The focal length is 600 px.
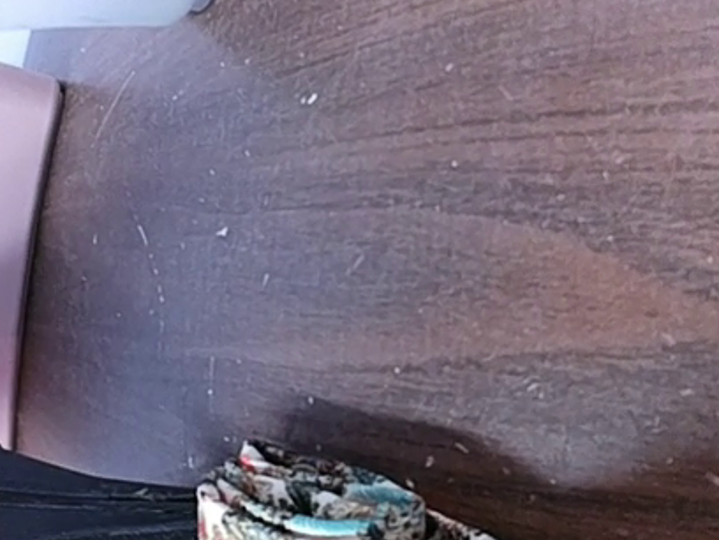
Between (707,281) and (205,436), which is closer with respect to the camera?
(707,281)

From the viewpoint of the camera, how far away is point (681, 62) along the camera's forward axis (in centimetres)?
7.6

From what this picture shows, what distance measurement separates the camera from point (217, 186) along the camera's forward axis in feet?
0.565

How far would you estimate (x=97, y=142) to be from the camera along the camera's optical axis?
27.2cm

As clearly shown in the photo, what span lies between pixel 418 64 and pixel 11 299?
0.346 metres

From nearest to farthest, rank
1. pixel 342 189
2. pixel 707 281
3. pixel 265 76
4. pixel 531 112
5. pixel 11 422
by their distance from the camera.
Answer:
pixel 707 281
pixel 531 112
pixel 342 189
pixel 265 76
pixel 11 422

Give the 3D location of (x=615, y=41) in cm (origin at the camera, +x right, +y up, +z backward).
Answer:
(4.0, 3.7, -8.4)

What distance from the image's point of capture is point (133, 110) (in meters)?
0.238

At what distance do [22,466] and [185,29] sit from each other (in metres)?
0.160

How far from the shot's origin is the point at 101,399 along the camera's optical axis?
0.771 feet

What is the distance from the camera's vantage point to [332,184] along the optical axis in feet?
0.435

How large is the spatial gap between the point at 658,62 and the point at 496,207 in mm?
36

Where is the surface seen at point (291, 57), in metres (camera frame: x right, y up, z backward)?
(-0.018, 0.056, -0.150)

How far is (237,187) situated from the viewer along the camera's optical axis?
0.534 ft

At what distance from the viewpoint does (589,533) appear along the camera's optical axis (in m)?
0.080

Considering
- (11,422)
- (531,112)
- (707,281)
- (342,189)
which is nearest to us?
(707,281)

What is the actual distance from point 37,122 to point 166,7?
0.204 m

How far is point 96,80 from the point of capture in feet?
0.961

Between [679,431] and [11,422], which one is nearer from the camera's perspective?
[679,431]

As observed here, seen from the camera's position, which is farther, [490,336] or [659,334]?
[490,336]

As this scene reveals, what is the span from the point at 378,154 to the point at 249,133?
54 mm

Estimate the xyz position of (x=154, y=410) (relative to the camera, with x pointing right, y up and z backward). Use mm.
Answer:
(-70, -47, -193)

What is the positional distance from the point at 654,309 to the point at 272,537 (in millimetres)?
70
